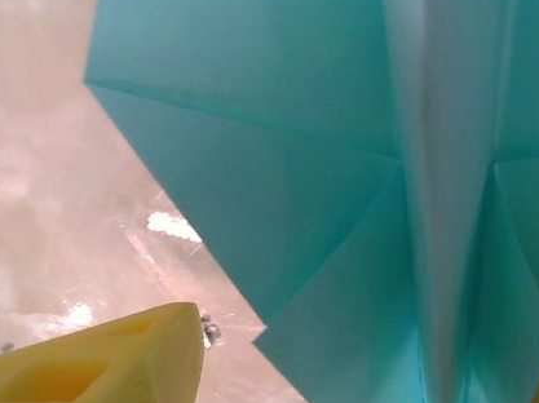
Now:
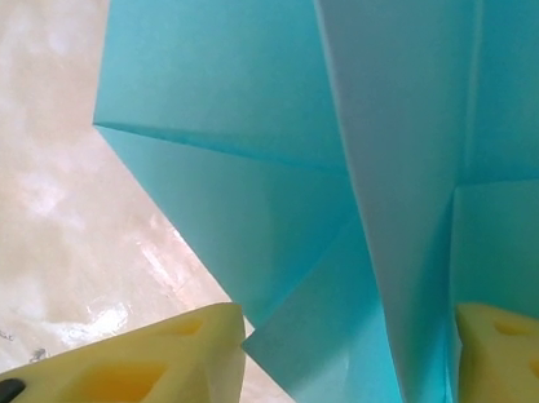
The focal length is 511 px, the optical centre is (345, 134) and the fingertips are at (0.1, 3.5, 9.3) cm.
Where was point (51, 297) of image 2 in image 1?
[21, 286]
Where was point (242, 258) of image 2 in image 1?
[250, 241]
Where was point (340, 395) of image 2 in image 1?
[351, 392]
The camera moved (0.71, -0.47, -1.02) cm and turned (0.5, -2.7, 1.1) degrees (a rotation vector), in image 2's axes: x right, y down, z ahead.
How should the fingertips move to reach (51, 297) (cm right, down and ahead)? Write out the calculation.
Match in image 1: (21, 286)
Lens distortion: small
Corrected for the turn = (21, 286) rotated by (-0.5, 2.7, -1.1) degrees = (56, 292)
Shift in x = 56 - 51 = 5 px, too small to triangulate
Depth by eye: about 14.0 cm
Right of the camera = (x - centre x) * depth / focal length = (51 - 345) * 14.0 / 511 = -8.1 cm
Down from the camera = (y - centre y) * depth / focal length = (297 - 134) * 14.0 / 511 = 4.5 cm
Offset = (right, down, depth) - fingertips = (-8.1, 4.5, 14.0) - (0.1, 3.5, 9.3) = (-8.2, 1.0, 4.7) cm
Is that point where the fingertips would close? no
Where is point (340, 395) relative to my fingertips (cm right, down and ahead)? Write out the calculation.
Match in image 1: (351, 392)
Lens distortion: small
Corrected for the turn = (351, 392) rotated by (-0.5, 2.7, -1.1) degrees = (380, 398)
Shift in x = 380 - 340 = 40 px
Pixels from centre = 380 - 345 = 35 px
Depth = (focal length * move right - pixels from centre * move ahead) / shift = (511 * 0.71 - 35 * (-1.02)) / 40 = (362.81 - (-35.7)) / 40 = 398.51 / 40 = 10.0 cm
Right of the camera = (x - centre x) * depth / focal length = (340 - 345) * 10.0 / 511 = -0.1 cm
Down from the camera = (y - centre y) * depth / focal length = (395 - 134) * 10.0 / 511 = 5.1 cm
Offset = (right, down, depth) - fingertips = (-0.1, 5.1, 10.0) - (0.1, 3.5, 9.3) = (-0.2, 1.6, 0.7) cm
Is that point where the fingertips would close? maybe
